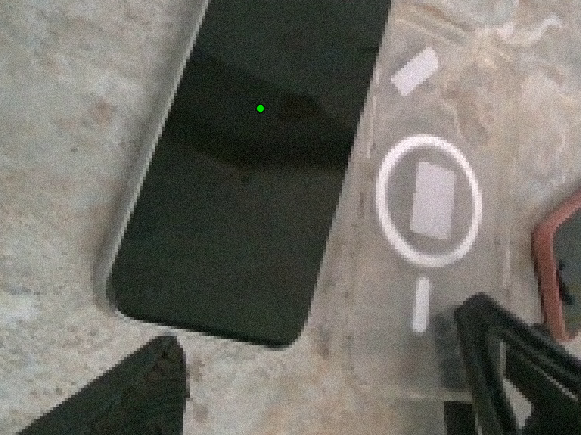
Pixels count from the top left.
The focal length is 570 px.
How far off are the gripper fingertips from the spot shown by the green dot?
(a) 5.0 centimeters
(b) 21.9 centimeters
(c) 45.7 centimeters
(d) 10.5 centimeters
(d) 10.5 centimeters
